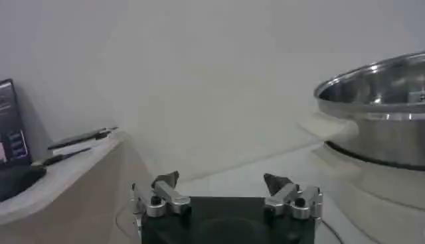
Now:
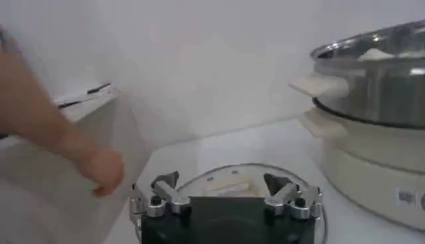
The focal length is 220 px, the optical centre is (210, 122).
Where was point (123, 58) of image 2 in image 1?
[129, 102]
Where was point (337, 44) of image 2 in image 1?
[337, 79]
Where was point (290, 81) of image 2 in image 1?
[297, 122]
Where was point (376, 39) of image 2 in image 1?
[374, 71]
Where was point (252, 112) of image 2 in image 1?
[259, 145]
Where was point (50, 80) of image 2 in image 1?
[58, 128]
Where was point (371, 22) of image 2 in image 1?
[366, 51]
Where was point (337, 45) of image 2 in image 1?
[337, 80]
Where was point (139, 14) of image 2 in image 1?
[142, 60]
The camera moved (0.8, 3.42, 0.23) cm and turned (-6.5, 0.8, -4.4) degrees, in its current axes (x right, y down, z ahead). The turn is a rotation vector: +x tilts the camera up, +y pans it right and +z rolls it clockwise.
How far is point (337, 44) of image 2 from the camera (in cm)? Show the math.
Match in image 1: (337, 79)
Lens distortion: small
With the camera's turn undone = (337, 79) rotated by (6.5, -0.8, 4.4) degrees = (340, 63)
Disparity in y = 63 - 44 = 19 px
Pixels from centre = 63 - 122 = -59 px
Depth = (focal length * move down - pixels from centre * move ahead) / disparity = (220 * 3.42 - (-59) * 0.23) / 19 = (752.4 - (-13.57)) / 19 = 765.97 / 19 = 40.3 cm
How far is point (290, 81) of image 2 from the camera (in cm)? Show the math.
Match in image 1: (297, 122)
Lens distortion: small
With the camera's turn undone = (297, 122) rotated by (6.5, -0.8, 4.4) degrees = (295, 104)
Disparity in y = 104 - 81 = 23 px
Pixels from centre = 104 - 122 = -18 px
Depth = (focal length * move down - pixels from centre * move ahead) / disparity = (220 * 3.42 - (-18) * 0.23) / 23 = (752.4 - (-4.14)) / 23 = 756.54 / 23 = 32.9 cm
